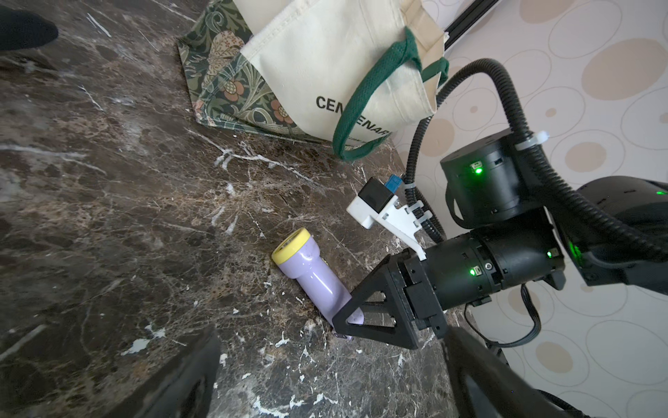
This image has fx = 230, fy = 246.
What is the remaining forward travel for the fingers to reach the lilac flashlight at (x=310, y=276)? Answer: ~0.123 m
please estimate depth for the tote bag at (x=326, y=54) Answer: ~0.225 m
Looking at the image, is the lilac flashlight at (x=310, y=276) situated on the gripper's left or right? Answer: left
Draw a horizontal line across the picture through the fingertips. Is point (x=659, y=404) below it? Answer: yes
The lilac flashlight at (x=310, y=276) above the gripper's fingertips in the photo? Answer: yes
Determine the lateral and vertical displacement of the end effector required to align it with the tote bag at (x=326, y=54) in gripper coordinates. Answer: left by 0.004 m, then up by 0.110 m
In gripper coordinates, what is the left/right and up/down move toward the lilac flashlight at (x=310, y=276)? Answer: left by 0.021 m, then down by 0.078 m
